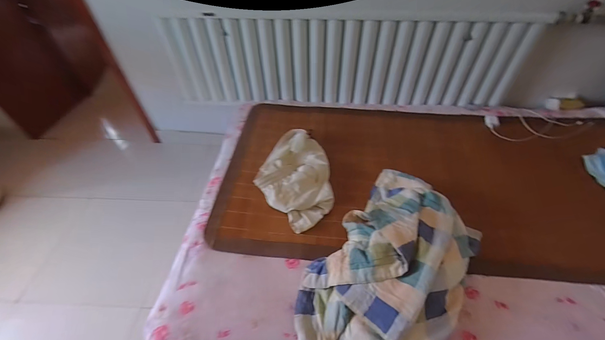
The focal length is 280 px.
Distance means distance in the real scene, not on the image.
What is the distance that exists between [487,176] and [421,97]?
0.551 metres

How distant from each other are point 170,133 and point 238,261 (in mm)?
1165

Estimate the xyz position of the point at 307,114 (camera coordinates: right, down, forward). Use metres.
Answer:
(0.026, -0.283, 1.428)

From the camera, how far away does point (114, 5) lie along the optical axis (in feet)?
4.119

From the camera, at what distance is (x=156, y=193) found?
1838mm

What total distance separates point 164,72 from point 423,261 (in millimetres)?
1493

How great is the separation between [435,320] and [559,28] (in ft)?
4.608

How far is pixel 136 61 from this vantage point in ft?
4.767

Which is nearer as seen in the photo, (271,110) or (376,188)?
(376,188)

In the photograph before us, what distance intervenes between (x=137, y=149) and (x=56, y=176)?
0.475 meters

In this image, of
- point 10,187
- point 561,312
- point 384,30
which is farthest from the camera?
point 10,187

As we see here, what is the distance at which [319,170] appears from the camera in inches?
44.22

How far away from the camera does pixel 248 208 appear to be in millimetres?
1059

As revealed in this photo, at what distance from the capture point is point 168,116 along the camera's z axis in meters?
1.667

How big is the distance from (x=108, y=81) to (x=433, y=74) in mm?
2231

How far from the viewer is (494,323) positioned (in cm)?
78.8

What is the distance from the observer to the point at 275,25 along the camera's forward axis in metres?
1.296

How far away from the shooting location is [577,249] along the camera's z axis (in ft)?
3.138

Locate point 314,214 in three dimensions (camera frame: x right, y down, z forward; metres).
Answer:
(0.047, 0.165, 1.033)

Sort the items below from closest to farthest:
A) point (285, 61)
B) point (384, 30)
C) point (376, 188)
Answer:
point (376, 188) < point (384, 30) < point (285, 61)

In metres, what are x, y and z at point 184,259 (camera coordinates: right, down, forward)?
(-0.385, 0.293, 0.927)

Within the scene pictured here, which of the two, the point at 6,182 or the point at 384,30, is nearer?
the point at 384,30

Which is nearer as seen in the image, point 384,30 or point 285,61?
point 384,30
